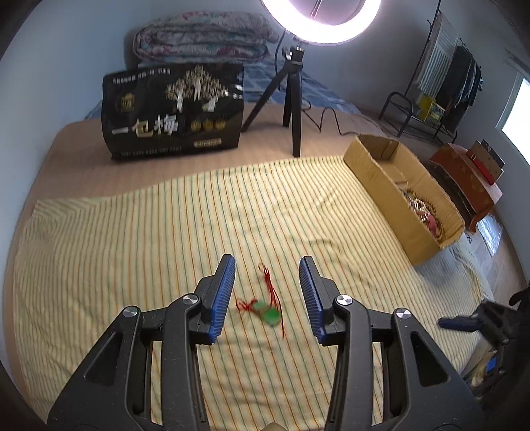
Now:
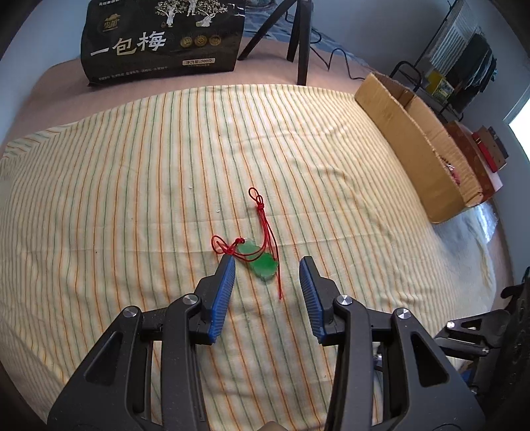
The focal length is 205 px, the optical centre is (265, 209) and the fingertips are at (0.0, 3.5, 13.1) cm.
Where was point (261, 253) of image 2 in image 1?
[270, 308]
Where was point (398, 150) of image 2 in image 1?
[382, 206]
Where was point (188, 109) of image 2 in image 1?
[205, 195]
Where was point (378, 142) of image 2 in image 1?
[363, 202]
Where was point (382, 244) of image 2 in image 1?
[362, 292]
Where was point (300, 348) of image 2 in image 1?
[299, 369]
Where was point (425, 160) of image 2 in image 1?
[403, 214]
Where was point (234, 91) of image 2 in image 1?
[240, 173]
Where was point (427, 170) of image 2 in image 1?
[406, 222]
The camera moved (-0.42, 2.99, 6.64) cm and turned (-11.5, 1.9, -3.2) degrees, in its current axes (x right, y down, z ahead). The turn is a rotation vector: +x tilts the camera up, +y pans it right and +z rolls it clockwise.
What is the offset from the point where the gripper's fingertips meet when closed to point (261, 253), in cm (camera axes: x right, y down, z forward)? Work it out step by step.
In image 1: (270, 308)
Lens distortion: small
Corrected for the turn = (270, 308) rotated by (11.5, -1.9, 3.2) degrees = (259, 261)
Parallax in y = 261 - 253 = 8 px, too small to triangulate
Depth by eye ~ 14.0 cm
Right of the camera = (x - centre x) * depth / focal length = (261 - 265) * 14.0 / 205 = -0.3 cm
Down from the camera = (y - centre y) * depth / focal length = (253 - 209) * 14.0 / 205 = 3.0 cm
From the fingertips = (right, down, depth) - fingertips = (-0.3, 3.0, 14.0) - (0.0, 3.5, 13.1) = (-0.3, -0.5, 0.9) cm
Between the fingers? maybe
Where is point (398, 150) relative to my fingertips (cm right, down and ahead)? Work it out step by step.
In image 1: (382, 206)
Lens distortion: too large to triangulate
Depth by eye ~ 24.1 cm
Right of the camera ~ 19.3 cm
Down from the camera ~ -8.5 cm
From the fingertips = (right, down, depth) - fingertips = (19.3, -8.5, 24.1) - (0.0, 3.5, 13.1) = (19.3, -12.0, 11.0) cm
Between the fingers? no
